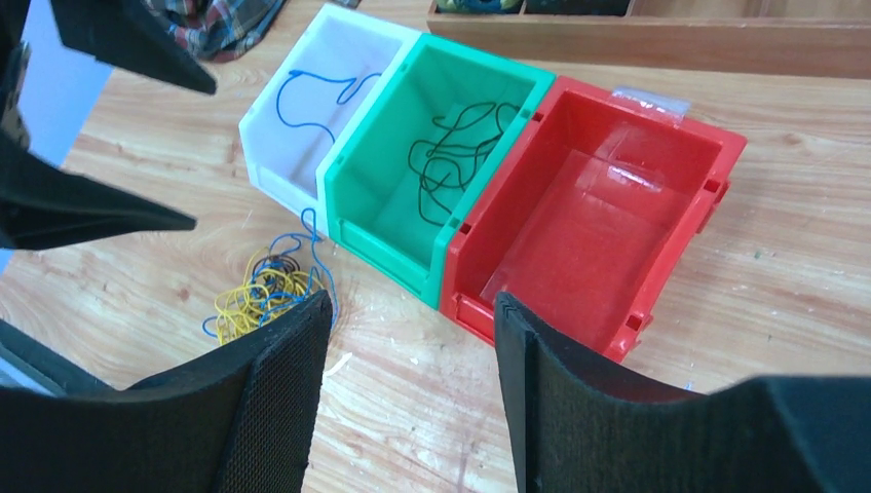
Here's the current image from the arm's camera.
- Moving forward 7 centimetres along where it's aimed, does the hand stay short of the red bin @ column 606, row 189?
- Yes.
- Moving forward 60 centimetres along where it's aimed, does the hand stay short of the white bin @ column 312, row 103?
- No.
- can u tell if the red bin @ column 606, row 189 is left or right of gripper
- Right.
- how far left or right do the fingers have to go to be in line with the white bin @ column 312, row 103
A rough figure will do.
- Left: 11 centimetres.
